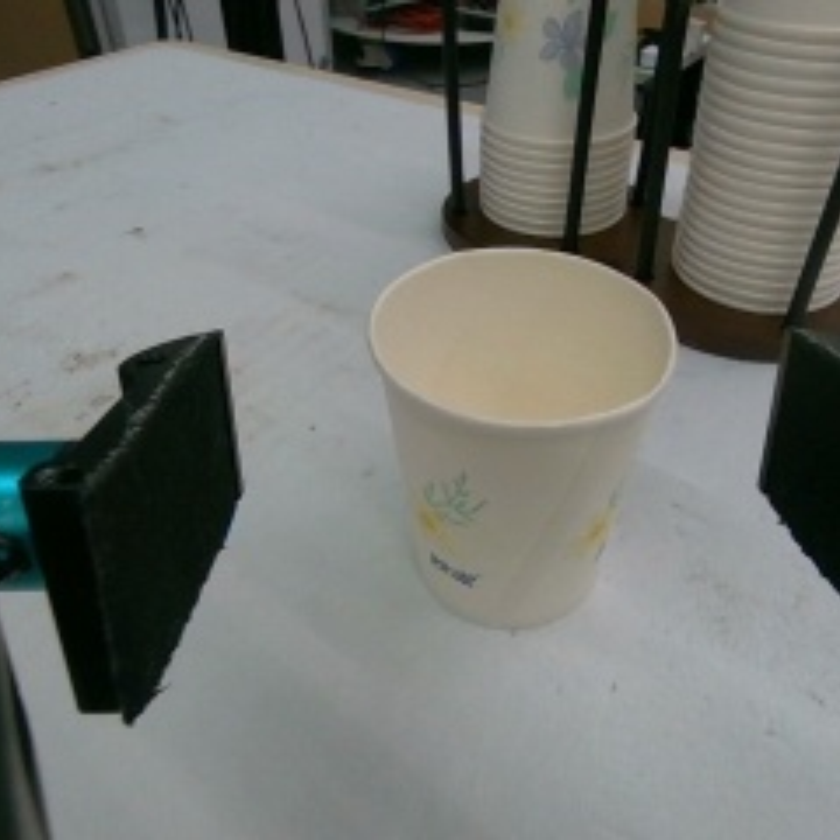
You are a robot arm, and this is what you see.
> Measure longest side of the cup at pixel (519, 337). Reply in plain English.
The actual length of the cup at pixel (519, 337) is close to 95mm.
